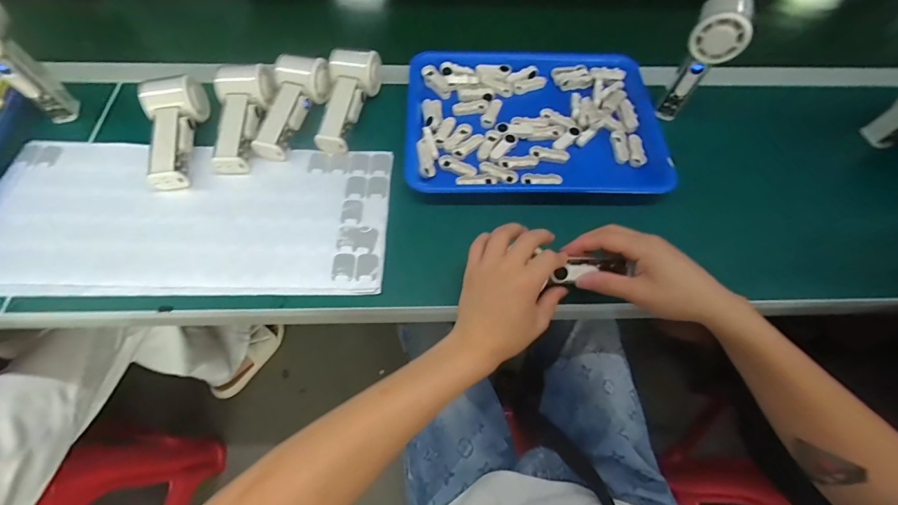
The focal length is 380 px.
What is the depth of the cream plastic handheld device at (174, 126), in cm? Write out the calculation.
Opposite edges: (171, 77), (183, 188)
True size ≈ 13.9 cm
Apparent size = √((183 - 171)² + (188 - 77)²) = 112 px
Distance = focal length × true size / apparent size = 380 × 13.9 / 112 = 47.2 cm
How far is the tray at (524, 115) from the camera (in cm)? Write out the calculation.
Opposite edges: (405, 129), (662, 129)
True size ≈ 35.4 cm
Apparent size = 662 - 405 = 257 px
Distance = focal length × true size / apparent size = 380 × 35.4 / 257 = 52.3 cm
